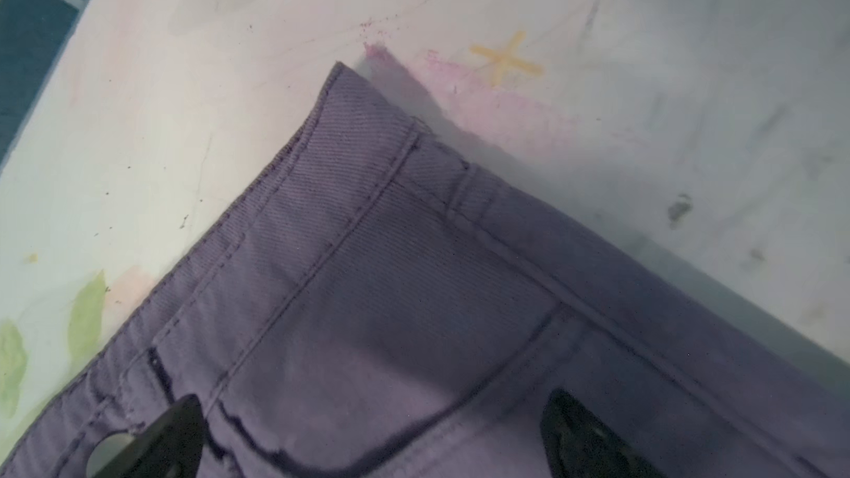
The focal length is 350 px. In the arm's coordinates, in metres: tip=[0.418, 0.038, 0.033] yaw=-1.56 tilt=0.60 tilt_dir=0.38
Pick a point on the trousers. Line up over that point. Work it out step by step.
Trousers: at (399, 297)
Where the gripper would land: (385, 372)
Gap right in the image: about 0.004 m
Gap up in the image: about 0.022 m
Image right, in the arm's axes = (cos(yaw), sin(yaw)) = (cos(-1.56), sin(-1.56)) = (0.011, -1.000)
Image up, in the arm's axes = (-sin(yaw), cos(yaw)) = (1.000, 0.011)
Move = gap right * image right + gap up * image up = 0.004 * (0.011, -1.000) + 0.022 * (1.000, 0.011) = (0.022, -0.004) m
Goal = tip + move = (0.418, 0.038) + (0.022, -0.004) = (0.440, 0.034) m
Distance to move = sqrt(0.022^2 + (-0.004)^2) = 0.022 m
Lined up already (within 0.02 m)? 0.022 >= 0.02, so no
